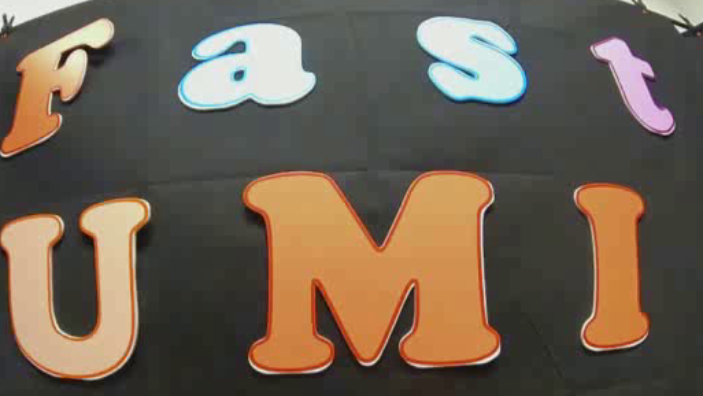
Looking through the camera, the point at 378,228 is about 0.668 m away.
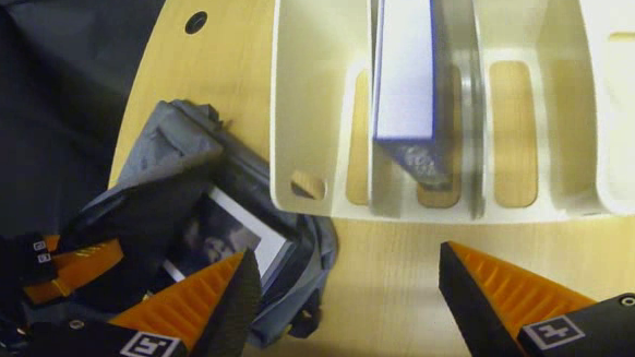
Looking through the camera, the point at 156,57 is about 0.603 m away.
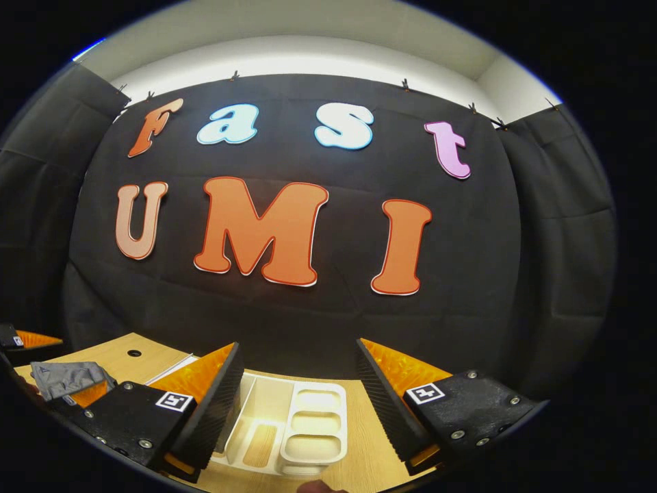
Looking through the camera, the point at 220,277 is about 0.550 m away.
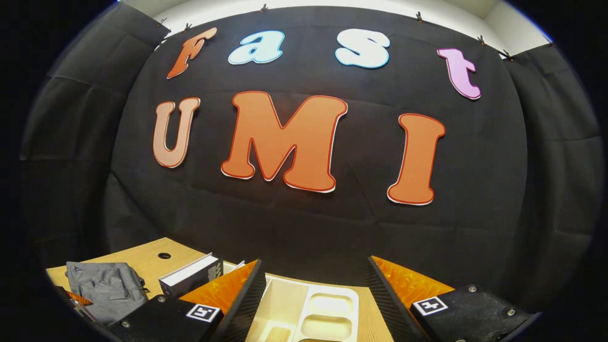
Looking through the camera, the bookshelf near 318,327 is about 0.218 m away.
